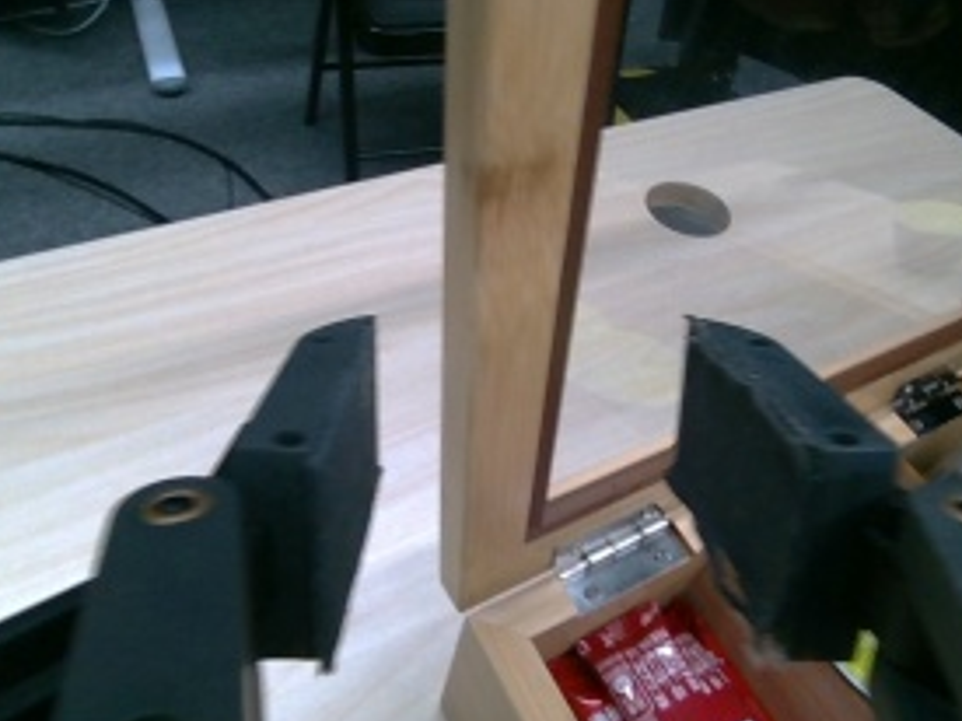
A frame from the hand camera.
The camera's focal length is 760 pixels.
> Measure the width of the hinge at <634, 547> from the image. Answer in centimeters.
1.7 cm
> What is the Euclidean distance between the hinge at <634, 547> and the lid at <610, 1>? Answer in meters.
0.144 m
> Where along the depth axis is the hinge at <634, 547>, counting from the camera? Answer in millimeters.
208 mm
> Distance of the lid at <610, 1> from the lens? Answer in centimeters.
11.6 cm
